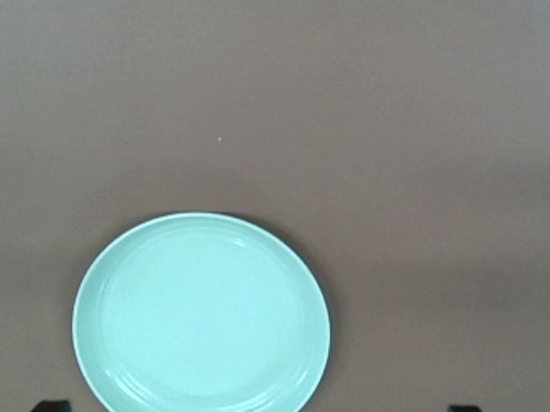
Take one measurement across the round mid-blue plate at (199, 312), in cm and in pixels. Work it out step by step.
True span: about 19.8 cm
Edge pixels: (73, 330), (329, 330)
Span in the image = 329 - 73 = 256 px
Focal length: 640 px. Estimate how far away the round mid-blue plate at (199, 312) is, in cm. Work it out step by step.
Distance = focal length * true span / span in the image = 640 * 19.8 / 256 = 49.5 cm
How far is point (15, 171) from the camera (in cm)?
48.3
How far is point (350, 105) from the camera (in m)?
0.47
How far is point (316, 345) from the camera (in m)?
0.50
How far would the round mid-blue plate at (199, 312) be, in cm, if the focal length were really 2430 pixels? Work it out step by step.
Distance = focal length * true span / span in the image = 2430 * 19.8 / 256 = 187.9 cm
